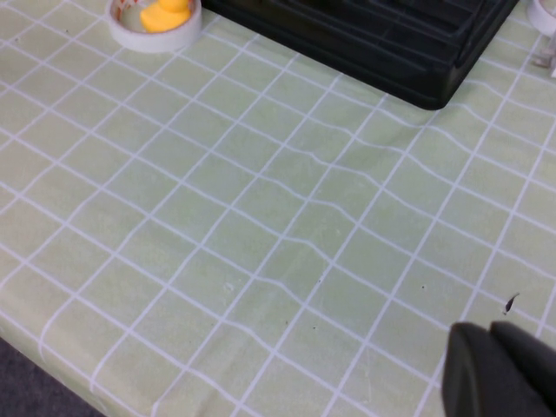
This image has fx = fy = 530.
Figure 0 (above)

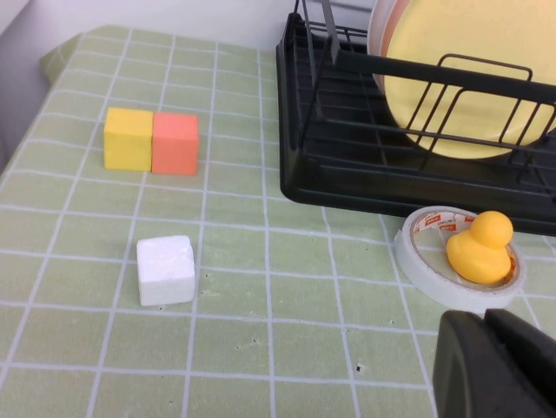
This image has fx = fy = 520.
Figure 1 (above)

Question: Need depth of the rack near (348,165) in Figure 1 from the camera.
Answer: approx. 0.424 m

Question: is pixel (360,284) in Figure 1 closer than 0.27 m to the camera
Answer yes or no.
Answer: no

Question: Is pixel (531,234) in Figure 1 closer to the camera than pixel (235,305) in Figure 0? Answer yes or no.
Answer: no

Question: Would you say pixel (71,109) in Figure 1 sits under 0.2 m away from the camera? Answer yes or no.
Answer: no

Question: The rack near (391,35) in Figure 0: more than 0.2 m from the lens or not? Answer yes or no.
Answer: yes

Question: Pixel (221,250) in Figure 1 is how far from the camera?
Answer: approx. 0.380 m

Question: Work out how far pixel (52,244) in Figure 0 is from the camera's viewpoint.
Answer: approx. 0.397 m

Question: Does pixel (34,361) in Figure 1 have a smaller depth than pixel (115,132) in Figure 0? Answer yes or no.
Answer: yes

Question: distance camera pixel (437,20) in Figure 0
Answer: approx. 0.511 m

